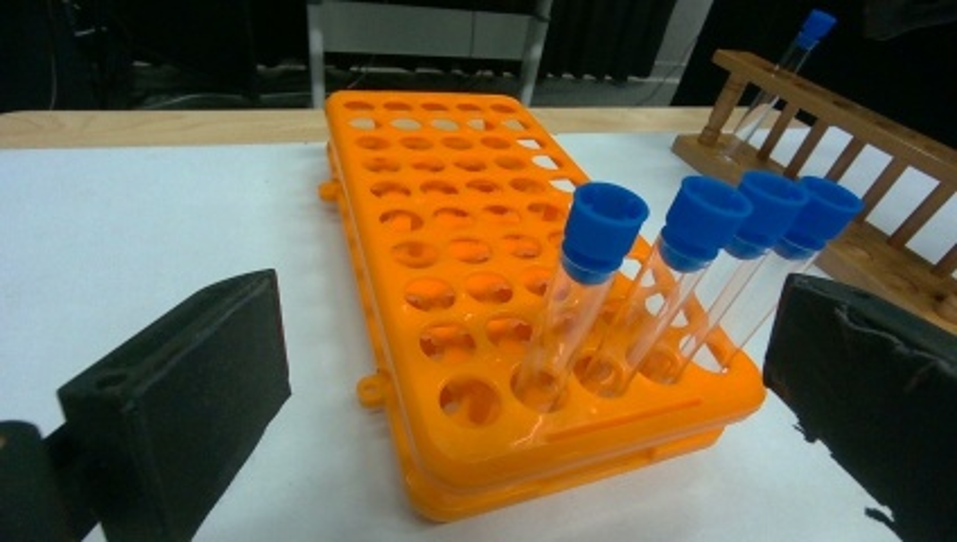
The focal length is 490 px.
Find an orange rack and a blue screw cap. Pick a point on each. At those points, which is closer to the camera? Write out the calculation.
Orange rack: pixel (452, 184), depth ≈ 23.3 cm
Blue screw cap: pixel (775, 195), depth ≈ 12.2 cm
Comparison: 12.2 < 23.3
Answer: blue screw cap
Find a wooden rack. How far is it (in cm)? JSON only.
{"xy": [867, 258], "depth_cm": 31.2}
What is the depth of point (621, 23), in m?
2.340
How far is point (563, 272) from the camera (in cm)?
11.6
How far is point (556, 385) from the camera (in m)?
0.141
